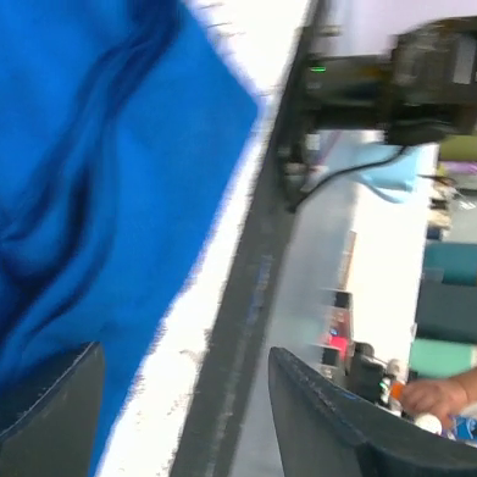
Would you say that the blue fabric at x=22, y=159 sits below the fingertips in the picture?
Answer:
no
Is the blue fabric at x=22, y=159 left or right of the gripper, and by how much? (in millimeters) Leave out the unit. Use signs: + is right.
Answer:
-45
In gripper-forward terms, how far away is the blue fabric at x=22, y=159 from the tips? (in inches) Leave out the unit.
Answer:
1.3
